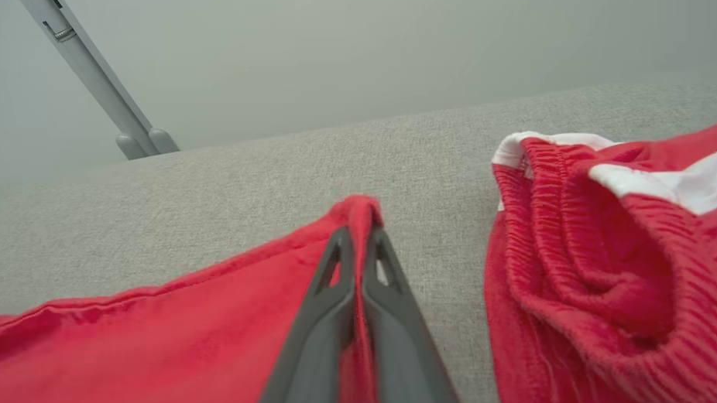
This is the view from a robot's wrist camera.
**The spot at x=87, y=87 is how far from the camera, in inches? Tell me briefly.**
Measured from the camera, the spot at x=87, y=87 is 23.4 in away.

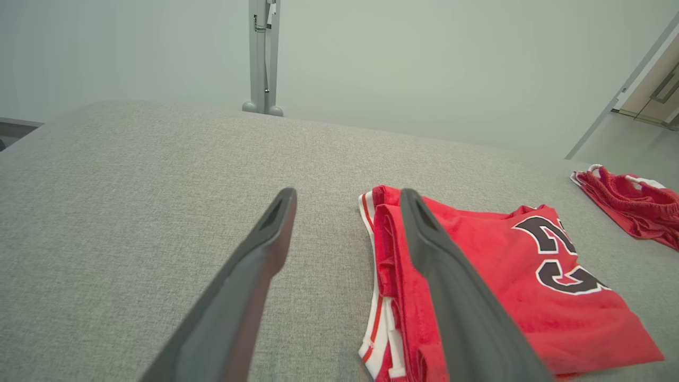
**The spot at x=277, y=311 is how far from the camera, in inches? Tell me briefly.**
Measured from the camera, the spot at x=277, y=311 is 7.0 in away.

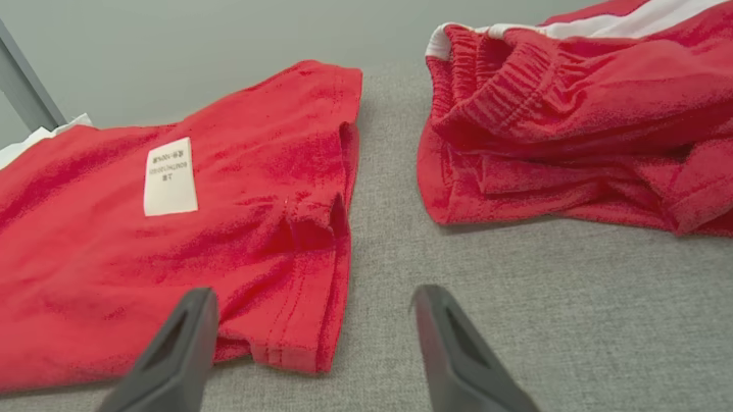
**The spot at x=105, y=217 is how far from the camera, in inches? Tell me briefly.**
Measured from the camera, the spot at x=105, y=217 is 10.4 in away.

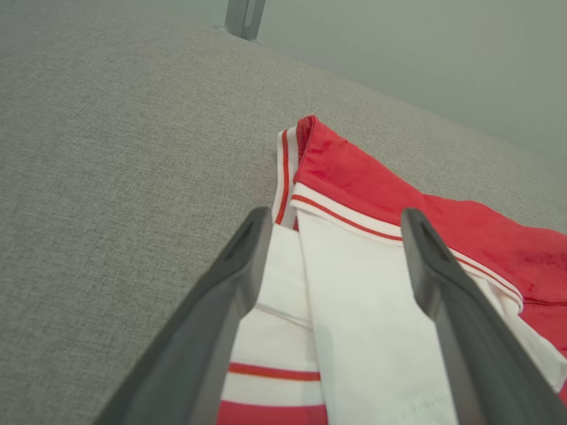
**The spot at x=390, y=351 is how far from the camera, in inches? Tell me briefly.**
Measured from the camera, the spot at x=390, y=351 is 5.7 in away.

